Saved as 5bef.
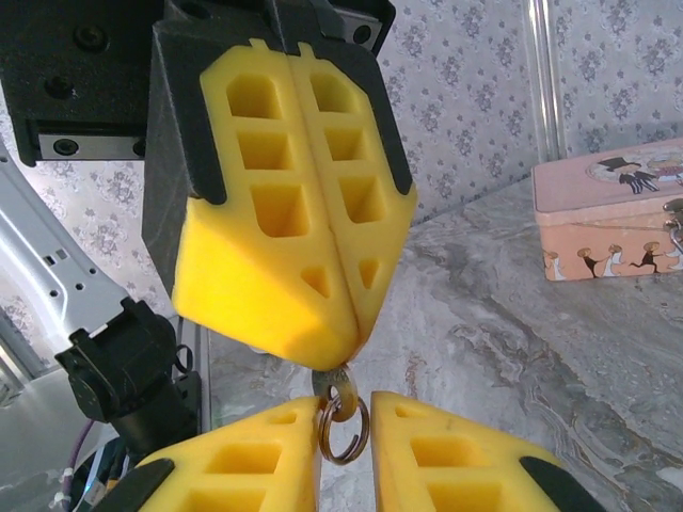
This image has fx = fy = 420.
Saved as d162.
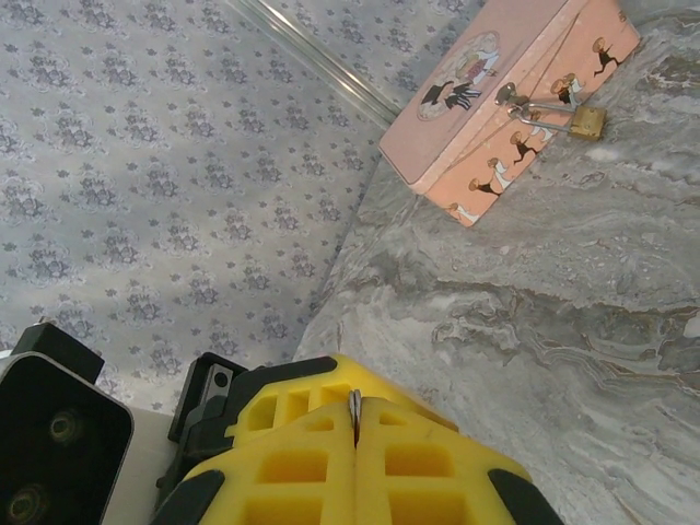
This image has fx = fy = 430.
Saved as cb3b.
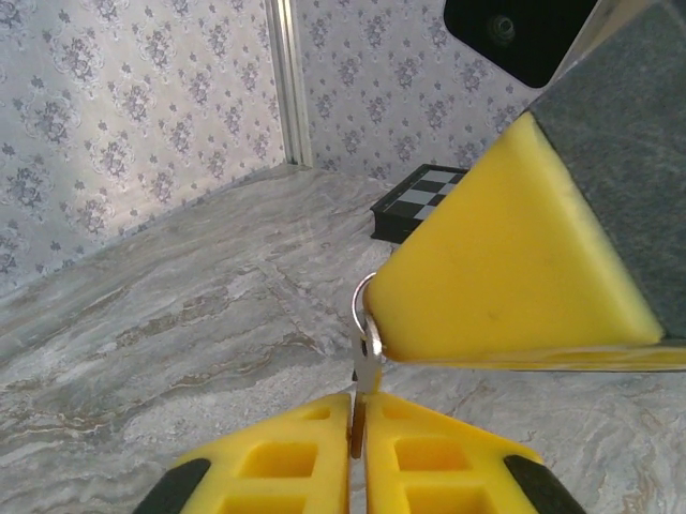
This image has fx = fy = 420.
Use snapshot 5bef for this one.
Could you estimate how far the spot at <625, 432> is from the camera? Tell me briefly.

Approximately 28.7cm.

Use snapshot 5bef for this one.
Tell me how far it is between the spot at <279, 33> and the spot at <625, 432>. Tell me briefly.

Close to 33.7cm.

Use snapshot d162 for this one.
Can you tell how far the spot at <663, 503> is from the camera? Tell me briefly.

It's roughly 21.7cm from the lens.

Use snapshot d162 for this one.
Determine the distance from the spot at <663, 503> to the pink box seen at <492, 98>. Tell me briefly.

My estimate is 32.5cm.

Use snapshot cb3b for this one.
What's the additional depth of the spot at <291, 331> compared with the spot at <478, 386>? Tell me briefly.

About 6.9cm.

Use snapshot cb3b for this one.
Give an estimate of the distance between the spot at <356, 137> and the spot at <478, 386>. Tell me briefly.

Around 56.3cm.

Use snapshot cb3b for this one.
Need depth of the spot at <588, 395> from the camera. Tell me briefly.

32.1cm or so.

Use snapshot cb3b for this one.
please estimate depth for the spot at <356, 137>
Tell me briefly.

Estimated at 78.6cm.

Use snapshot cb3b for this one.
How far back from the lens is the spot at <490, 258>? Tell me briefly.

I'd estimate 5.4cm.

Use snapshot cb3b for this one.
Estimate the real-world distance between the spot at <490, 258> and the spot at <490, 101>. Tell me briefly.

I get 63.3cm.

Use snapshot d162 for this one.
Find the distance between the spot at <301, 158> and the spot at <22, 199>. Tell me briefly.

Roughly 40.6cm in a straight line.

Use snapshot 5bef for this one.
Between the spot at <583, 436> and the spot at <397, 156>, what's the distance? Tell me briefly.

Close to 30.1cm.

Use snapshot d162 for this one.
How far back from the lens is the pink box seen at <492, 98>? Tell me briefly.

Roughly 39.0cm.

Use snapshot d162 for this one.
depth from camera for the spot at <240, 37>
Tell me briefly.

71.3cm or so.

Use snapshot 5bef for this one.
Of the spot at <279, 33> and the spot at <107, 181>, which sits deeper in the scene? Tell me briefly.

I think the spot at <107, 181>.

